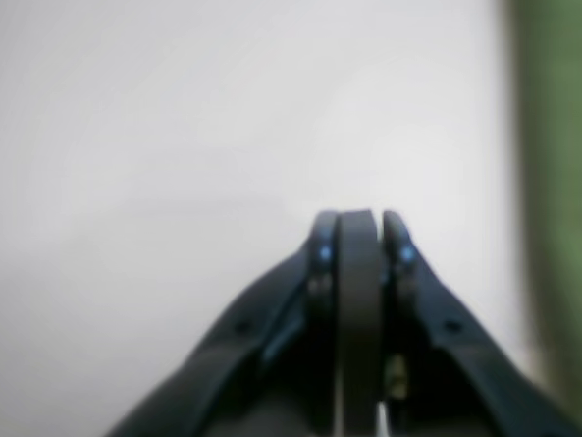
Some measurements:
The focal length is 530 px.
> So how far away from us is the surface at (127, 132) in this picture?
Roughly 13 cm
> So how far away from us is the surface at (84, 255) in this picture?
Roughly 12 cm
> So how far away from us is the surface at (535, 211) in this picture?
Roughly 12 cm
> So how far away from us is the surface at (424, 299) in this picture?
Roughly 9 cm
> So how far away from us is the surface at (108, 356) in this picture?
Roughly 12 cm
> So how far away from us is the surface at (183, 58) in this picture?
Roughly 13 cm
